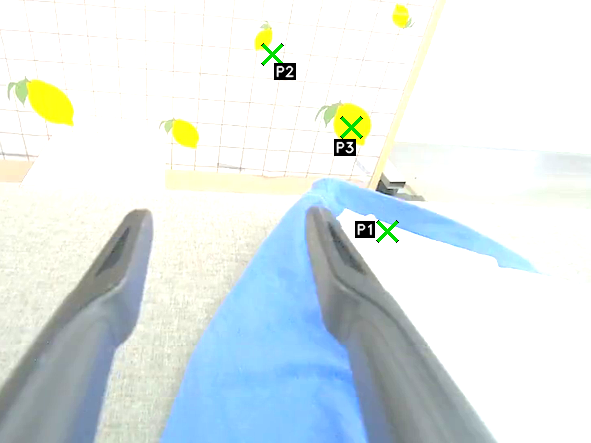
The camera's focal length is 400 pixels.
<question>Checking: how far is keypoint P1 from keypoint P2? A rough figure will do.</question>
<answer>That's roughly 55 cm.</answer>
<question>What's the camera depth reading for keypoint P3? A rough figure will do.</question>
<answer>About 84 cm.</answer>
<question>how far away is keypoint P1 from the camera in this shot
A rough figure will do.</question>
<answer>The depth is 26 cm.</answer>
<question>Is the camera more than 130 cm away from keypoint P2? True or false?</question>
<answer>False</answer>
